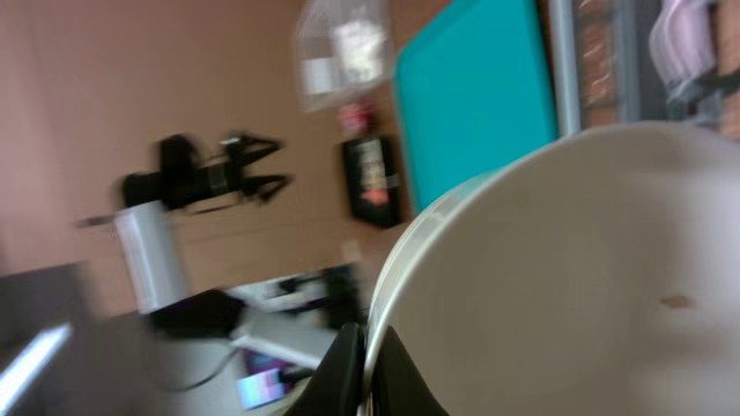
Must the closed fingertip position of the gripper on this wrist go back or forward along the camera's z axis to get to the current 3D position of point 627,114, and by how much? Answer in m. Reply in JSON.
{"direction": "forward", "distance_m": 0.135}

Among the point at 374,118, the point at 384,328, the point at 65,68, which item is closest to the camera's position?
the point at 384,328

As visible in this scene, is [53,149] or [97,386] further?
[97,386]

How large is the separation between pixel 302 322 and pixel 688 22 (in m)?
0.552

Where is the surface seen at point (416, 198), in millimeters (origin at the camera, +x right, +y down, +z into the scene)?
(88, -15, 667)

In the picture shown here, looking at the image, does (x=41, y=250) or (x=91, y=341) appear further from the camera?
(x=91, y=341)

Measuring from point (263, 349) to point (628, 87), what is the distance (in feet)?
1.780

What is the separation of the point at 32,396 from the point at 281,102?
3080 mm

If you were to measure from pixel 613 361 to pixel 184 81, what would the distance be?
105.3 centimetres

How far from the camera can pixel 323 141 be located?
1.090 meters

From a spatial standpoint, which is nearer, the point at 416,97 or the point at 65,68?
the point at 416,97

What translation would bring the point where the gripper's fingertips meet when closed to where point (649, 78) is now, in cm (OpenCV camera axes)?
(17.2, -11.3, 13.1)

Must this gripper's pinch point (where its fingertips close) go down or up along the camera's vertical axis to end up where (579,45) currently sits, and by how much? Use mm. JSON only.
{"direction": "up", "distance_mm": 127}

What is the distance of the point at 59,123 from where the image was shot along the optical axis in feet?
2.865

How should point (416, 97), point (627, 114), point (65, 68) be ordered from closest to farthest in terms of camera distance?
point (627, 114) → point (416, 97) → point (65, 68)

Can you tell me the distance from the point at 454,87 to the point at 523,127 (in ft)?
0.448

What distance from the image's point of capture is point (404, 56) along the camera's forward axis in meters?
0.603

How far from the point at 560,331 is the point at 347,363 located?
9.1 centimetres

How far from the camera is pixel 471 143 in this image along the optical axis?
19.23 inches

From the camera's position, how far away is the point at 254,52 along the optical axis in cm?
98.7

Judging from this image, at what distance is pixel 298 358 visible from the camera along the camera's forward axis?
561mm

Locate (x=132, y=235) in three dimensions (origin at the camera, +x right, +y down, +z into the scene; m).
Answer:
(-0.361, 0.044, 0.572)

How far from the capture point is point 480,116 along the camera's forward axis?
461 mm

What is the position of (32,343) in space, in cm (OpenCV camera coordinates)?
(-229.3, 94.3, 255.1)

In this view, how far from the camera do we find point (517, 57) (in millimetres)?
388

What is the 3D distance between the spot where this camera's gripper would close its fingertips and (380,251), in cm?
80.3

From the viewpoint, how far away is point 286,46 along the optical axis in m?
1.009
